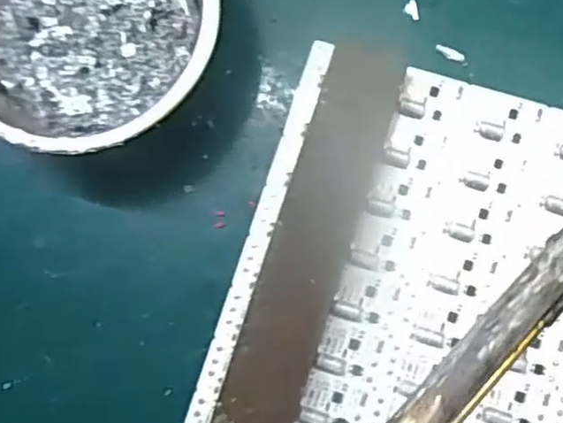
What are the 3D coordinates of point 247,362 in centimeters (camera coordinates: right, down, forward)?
(-1.2, 6.6, 29.8)

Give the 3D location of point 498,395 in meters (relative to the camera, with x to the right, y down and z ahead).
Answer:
(0.100, 0.084, 0.288)

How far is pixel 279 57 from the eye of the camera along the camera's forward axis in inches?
13.50

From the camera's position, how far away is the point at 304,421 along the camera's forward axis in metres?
0.304

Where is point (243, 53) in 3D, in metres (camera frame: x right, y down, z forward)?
(-0.015, -0.079, 0.350)

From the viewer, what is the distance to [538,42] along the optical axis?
31.6 cm

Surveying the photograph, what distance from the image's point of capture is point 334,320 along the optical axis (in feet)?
1.021

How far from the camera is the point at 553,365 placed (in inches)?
11.23

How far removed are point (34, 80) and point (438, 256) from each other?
21.0 cm

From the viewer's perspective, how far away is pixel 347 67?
31.9cm

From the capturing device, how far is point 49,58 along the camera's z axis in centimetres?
35.7

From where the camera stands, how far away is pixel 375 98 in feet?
1.039

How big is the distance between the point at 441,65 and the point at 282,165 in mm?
92

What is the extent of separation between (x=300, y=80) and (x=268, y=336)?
12.6cm

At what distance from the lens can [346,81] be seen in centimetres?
31.6
